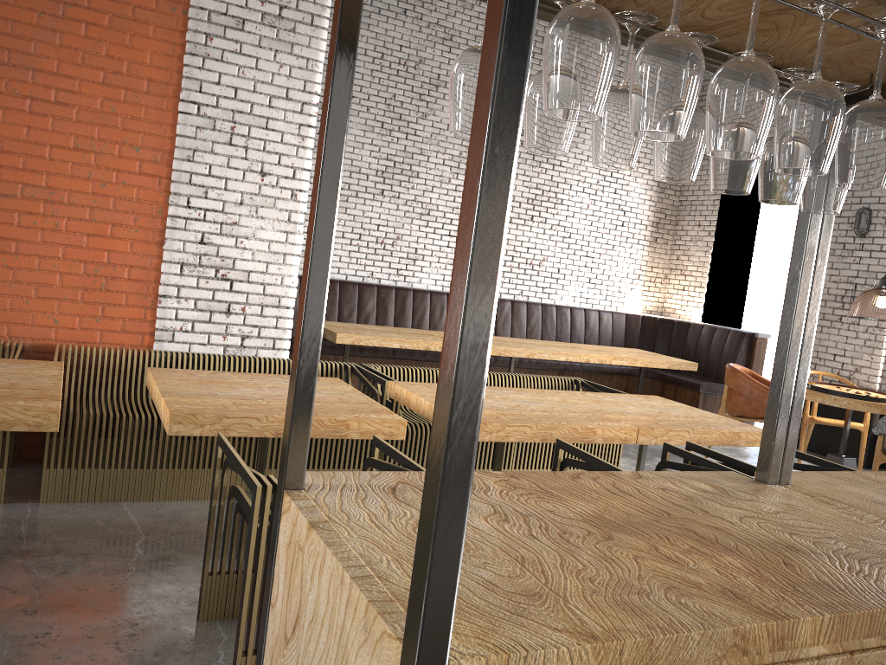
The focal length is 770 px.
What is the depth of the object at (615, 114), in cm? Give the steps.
Endpoints: (633, 10), (612, 170)
Real span ≈ 29.3 cm
Apparent span = √((633 - 612)² + (170 - 10)²) = 161 px
Distance from the camera = focal length × real span / apparent span = 770 × 29.3 / 161 = 140.1 cm
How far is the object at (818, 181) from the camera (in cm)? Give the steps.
Endpoints: (856, 84), (818, 211)
Real span ≈ 28.3 cm
Apparent span = √((856 - 818)² + (211 - 84)²) = 133 px
Distance from the camera = focal length × real span / apparent span = 770 × 28.3 / 133 = 163.8 cm
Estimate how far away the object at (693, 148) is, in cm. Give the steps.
Endpoints: (694, 31), (675, 183)
Real span ≈ 29.1 cm
Apparent span = √((694 - 675)² + (183 - 31)²) = 153 px
Distance from the camera = focal length × real span / apparent span = 770 × 29.1 / 153 = 146.5 cm
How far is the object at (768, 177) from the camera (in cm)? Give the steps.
Endpoints: (787, 68), (780, 205)
Real span ≈ 28.4 cm
Apparent span = √((787 - 780)² + (205 - 68)²) = 137 px
Distance from the camera = focal length × real span / apparent span = 770 × 28.4 / 137 = 159.6 cm
